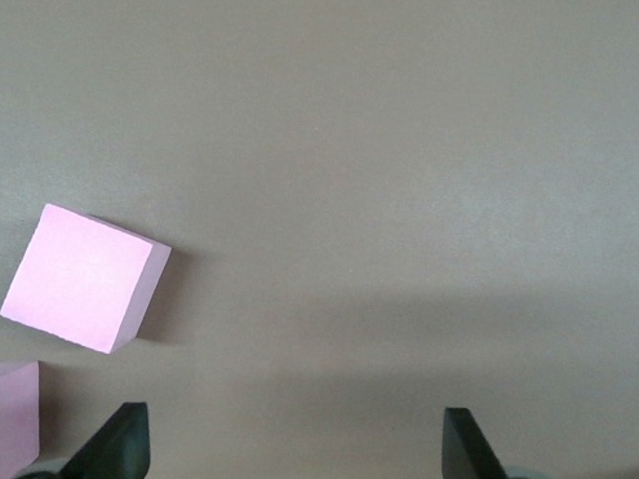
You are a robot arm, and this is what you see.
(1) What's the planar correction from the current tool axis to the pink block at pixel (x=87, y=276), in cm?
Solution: To center the pink block at pixel (x=87, y=276) on the tool axis, the gripper moves 11.4 cm to the left and 3.6 cm up.
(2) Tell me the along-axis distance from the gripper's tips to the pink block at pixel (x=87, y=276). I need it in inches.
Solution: The pink block at pixel (x=87, y=276) is 3.8 in ahead.
